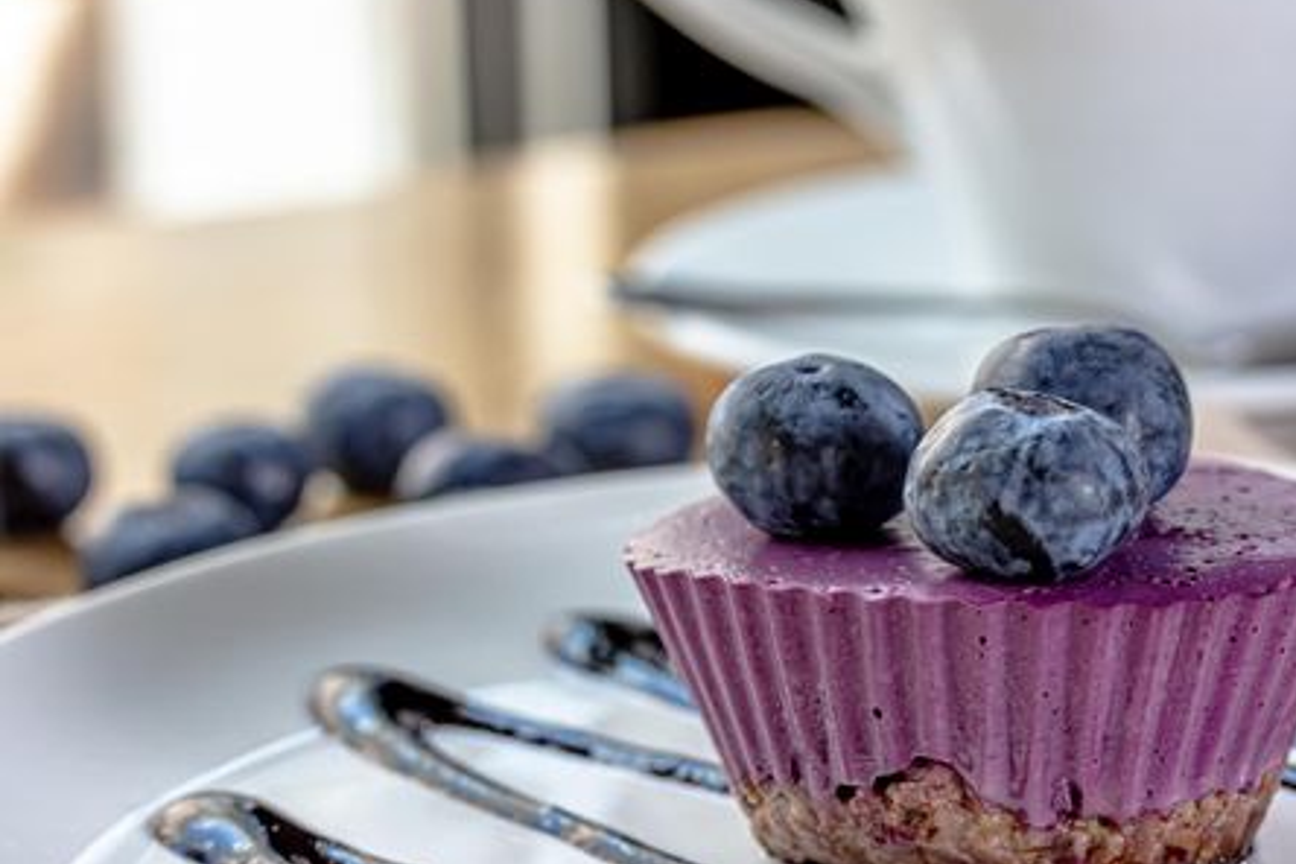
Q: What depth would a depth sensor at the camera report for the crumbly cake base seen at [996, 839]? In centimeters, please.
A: 31 cm.
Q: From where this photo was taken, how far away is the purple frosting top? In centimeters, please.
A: 31 cm.
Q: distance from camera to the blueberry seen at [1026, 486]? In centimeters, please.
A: 29 cm.
